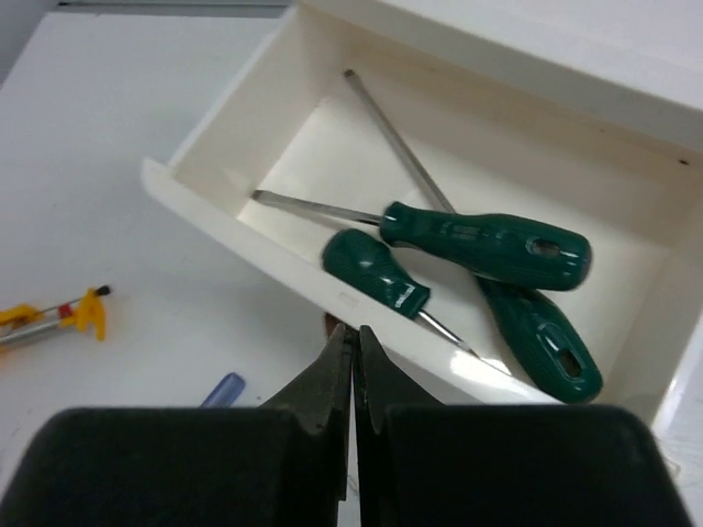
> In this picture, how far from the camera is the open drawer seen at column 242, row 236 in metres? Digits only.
0.195
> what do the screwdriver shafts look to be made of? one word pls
Metal
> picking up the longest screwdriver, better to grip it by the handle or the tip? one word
Handle
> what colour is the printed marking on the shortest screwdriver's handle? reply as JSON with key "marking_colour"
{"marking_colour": "white"}
